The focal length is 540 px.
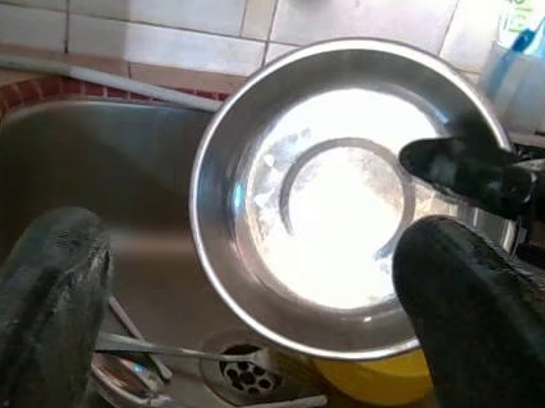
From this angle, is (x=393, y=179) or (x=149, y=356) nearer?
(x=393, y=179)

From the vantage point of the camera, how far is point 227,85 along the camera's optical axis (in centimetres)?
48.2

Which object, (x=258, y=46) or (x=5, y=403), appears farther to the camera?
(x=258, y=46)

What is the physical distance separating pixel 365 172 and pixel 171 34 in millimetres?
280

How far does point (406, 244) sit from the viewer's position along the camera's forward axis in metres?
0.103

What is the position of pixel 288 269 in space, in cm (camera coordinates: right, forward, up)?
(0.8, 29.3, -3.6)

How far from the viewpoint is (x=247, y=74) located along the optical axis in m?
0.524

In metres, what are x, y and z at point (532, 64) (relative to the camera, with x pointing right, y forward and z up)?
(0.226, 0.487, 0.122)

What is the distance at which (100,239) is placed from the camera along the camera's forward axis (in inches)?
3.50

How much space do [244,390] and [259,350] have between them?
0.036 metres

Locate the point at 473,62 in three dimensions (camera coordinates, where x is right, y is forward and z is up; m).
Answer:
(0.214, 0.592, 0.152)

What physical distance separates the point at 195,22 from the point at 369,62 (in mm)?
268

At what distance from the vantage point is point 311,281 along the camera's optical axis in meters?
0.291

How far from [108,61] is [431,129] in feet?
1.028

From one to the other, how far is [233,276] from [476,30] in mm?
433

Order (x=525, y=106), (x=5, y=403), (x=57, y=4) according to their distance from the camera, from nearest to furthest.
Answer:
(x=5, y=403), (x=57, y=4), (x=525, y=106)

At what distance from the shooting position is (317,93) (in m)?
0.283

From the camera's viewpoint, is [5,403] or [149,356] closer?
[5,403]

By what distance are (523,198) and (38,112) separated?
32.0 centimetres

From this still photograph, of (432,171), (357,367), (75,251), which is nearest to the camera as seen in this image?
(75,251)

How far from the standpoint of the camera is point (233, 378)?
1.275ft

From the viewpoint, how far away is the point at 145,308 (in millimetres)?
426

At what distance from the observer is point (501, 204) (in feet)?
0.762
